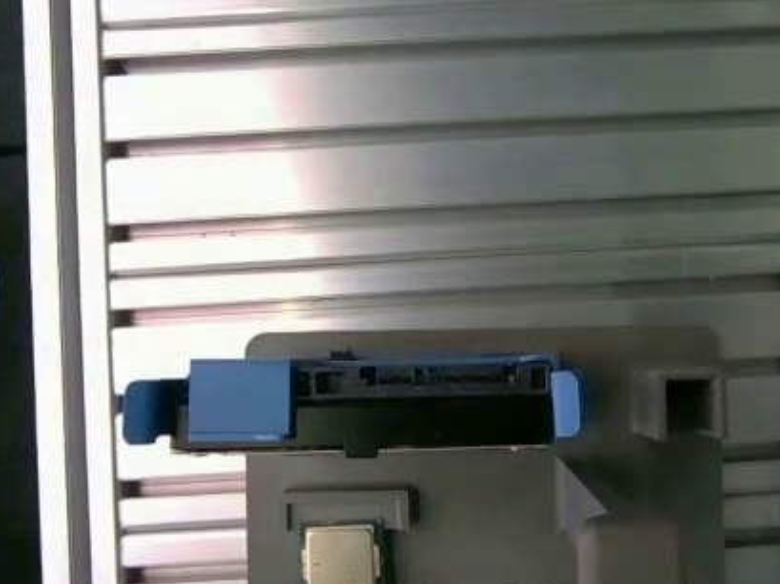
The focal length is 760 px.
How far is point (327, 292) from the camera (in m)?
0.352
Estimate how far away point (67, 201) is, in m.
0.355
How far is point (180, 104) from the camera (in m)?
0.354
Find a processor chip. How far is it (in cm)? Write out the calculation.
Pixel: (340, 554)
Endpoints: (302, 565), (380, 562)
Span in pixels = sqrt((380 - 302)**2 + (565 - 562)**2) = 78 px
Actual span ~ 3.4 cm
Distance = focal length * actual span / span in pixels = 760 * 3.4 / 78 = 33.1 cm
